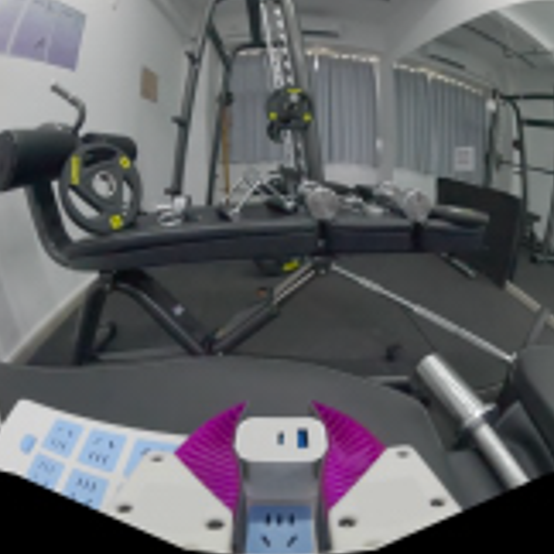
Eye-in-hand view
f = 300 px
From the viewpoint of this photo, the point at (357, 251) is 70 cm away.
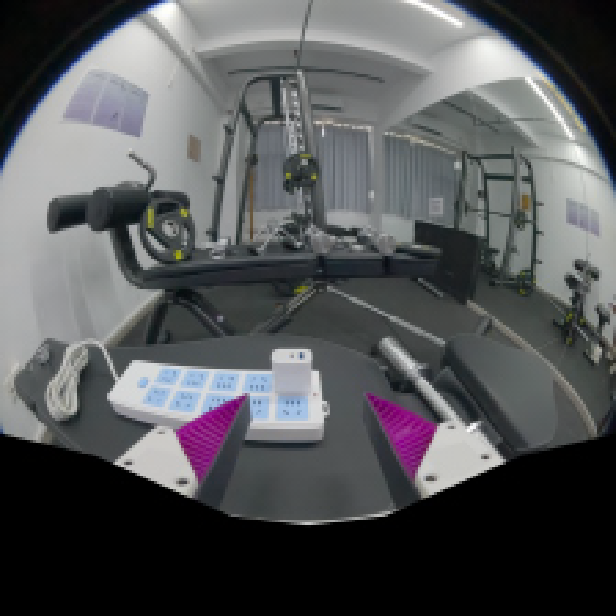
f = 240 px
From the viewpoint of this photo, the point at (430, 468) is 7 cm away.
